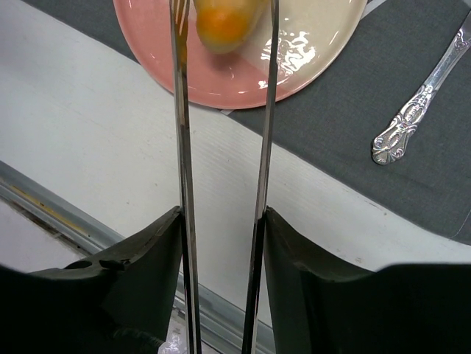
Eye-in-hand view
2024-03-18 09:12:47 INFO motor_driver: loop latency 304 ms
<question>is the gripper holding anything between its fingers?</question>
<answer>no, it doesn't look like it's gripping anything</answer>
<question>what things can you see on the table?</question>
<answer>a plate, a yellow-orange item, a silver utensil and a dark mat</answer>
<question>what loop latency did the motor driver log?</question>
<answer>the motor driver logged a loop latency of 304 ms.</answer>
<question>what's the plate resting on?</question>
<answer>the plate is on a dark grey mat.</answer>
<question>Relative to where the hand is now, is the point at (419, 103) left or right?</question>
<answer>Should be right.</answer>
